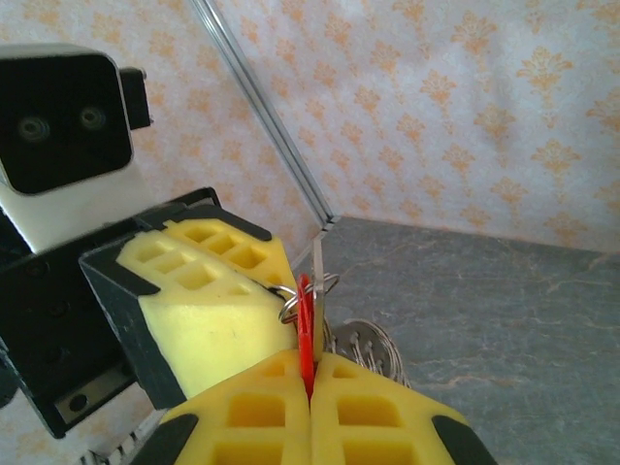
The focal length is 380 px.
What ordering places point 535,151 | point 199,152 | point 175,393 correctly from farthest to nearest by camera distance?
1. point 199,152
2. point 535,151
3. point 175,393

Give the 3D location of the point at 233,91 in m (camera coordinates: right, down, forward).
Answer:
(-0.168, -0.308, 0.827)

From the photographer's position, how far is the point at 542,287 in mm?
549

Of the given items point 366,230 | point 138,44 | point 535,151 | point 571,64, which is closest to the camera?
point 571,64

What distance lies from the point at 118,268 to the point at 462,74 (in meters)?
0.535

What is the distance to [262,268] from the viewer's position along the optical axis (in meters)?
0.118

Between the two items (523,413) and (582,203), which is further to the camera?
(582,203)

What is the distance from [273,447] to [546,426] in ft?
1.595

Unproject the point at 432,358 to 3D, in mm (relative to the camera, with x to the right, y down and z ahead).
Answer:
(177, 183, 547)

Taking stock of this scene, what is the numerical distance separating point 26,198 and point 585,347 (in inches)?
22.43

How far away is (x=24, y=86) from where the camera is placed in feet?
0.364

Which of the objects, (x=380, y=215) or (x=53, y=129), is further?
(x=380, y=215)

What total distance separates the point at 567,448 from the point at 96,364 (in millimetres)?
468

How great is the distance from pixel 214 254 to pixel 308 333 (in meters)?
0.053

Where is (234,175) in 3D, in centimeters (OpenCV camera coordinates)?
(-17.1, -12.9, 85.8)

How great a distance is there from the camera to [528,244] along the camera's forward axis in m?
0.621

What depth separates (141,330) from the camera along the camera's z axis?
10.7 cm

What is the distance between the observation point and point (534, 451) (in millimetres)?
407

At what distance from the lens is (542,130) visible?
0.494 metres

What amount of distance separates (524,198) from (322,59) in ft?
1.346

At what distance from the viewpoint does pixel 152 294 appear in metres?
0.101

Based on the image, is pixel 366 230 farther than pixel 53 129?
Yes

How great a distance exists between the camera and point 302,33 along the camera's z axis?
65.5 cm
